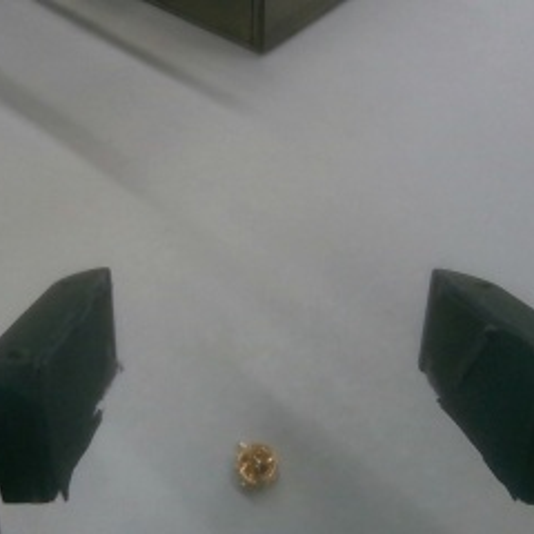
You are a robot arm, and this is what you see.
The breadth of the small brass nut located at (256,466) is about 0.012 m.
